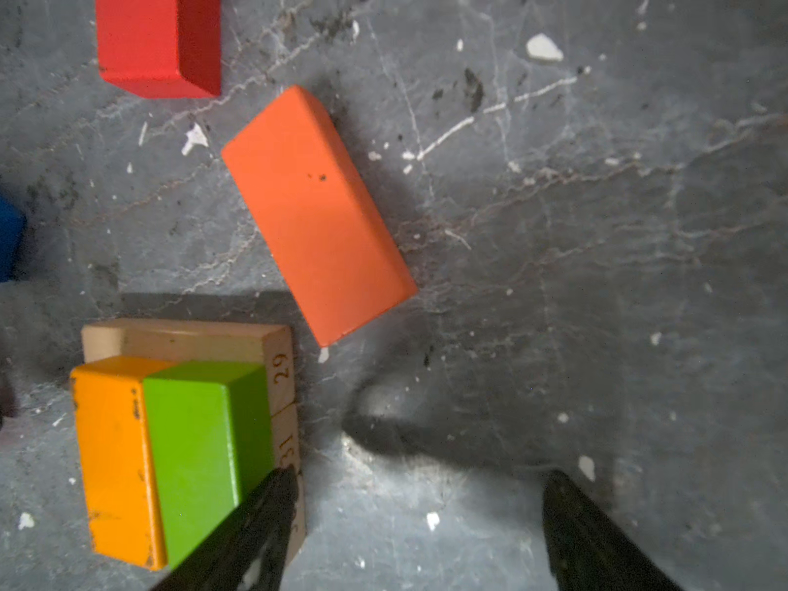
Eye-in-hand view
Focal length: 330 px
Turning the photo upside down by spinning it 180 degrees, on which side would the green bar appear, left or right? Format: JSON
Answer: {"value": "right"}
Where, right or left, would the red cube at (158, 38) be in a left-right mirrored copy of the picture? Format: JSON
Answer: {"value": "right"}
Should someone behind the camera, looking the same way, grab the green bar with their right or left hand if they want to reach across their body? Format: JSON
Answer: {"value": "right"}
